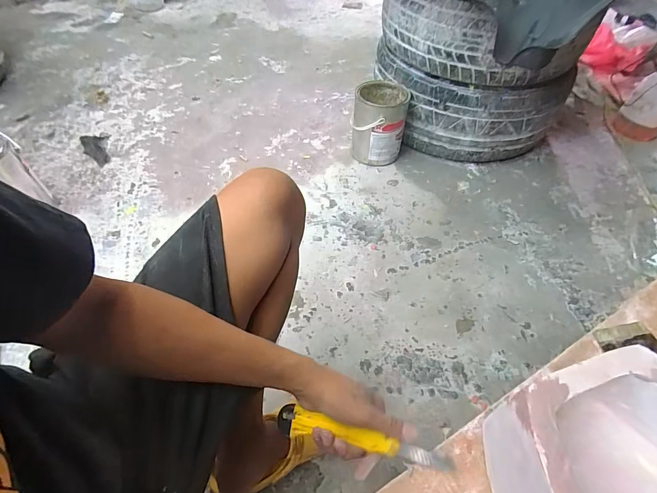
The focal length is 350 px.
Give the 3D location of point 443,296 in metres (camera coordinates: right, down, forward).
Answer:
(0.280, 0.122, 0.853)

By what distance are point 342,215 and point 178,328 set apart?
28.13 inches

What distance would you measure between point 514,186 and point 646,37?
4.420 feet

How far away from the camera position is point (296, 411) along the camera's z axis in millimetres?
426

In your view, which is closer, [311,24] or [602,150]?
[602,150]

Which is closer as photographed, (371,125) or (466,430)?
(466,430)

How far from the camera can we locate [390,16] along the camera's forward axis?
1.031 m

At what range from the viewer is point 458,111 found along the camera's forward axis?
1.042 meters

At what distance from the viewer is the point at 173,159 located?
114.7 centimetres

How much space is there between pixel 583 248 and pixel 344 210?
2.174ft

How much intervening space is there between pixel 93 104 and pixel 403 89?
1.157 meters

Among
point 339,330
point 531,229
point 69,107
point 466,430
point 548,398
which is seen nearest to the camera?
point 548,398

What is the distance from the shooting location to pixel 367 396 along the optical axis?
399mm

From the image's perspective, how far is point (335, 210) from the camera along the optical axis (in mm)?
1027

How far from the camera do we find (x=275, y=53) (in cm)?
166.2

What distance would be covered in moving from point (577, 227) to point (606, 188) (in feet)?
0.813

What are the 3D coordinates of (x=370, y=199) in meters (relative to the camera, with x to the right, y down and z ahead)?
(0.126, -0.141, 1.060)

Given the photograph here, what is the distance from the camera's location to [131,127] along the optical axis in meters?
1.251

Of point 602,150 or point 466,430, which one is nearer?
point 466,430

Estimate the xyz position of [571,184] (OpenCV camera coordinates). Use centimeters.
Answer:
(78.1, -20.0, 112.6)

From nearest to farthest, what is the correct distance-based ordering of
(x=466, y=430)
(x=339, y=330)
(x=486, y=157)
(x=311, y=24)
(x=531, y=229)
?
(x=466, y=430), (x=339, y=330), (x=531, y=229), (x=486, y=157), (x=311, y=24)

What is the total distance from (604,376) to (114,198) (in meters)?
1.161

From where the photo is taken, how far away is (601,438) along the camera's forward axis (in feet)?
1.228
